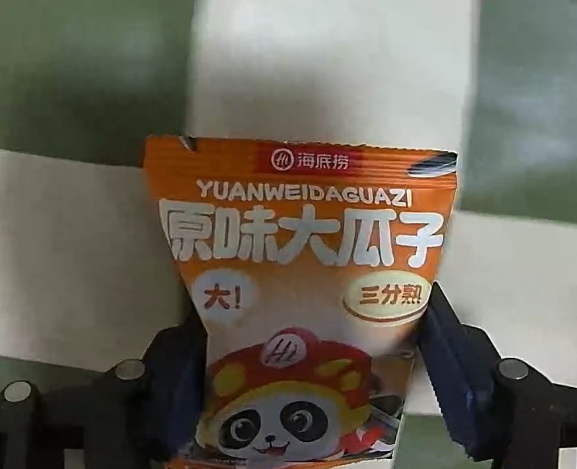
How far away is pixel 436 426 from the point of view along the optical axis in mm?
119

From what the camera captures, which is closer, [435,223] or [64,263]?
[435,223]

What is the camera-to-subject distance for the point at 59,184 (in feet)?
0.34

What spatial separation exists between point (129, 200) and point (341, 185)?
0.195ft

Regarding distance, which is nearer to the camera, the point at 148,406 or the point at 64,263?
the point at 148,406

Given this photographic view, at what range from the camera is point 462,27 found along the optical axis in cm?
9.2

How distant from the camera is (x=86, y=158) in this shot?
102mm

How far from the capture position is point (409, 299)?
3.60 inches

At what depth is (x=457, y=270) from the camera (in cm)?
10.6

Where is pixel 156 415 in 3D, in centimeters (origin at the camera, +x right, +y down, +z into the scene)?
(-2.7, 3.7, 7.4)

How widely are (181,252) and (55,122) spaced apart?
0.06 m

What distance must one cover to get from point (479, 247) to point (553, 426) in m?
0.06

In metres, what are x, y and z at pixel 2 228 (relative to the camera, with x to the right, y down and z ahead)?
(-0.091, 0.001, 0.106)

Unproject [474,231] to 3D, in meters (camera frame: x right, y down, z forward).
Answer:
(0.051, 0.000, 0.104)

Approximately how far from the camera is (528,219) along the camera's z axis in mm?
102

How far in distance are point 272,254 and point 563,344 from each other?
0.10 meters

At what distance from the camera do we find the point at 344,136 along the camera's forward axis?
3.95 inches

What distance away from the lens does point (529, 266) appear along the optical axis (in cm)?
10.5

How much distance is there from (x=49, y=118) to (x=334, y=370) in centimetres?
10.2

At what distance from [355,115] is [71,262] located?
3.61 inches
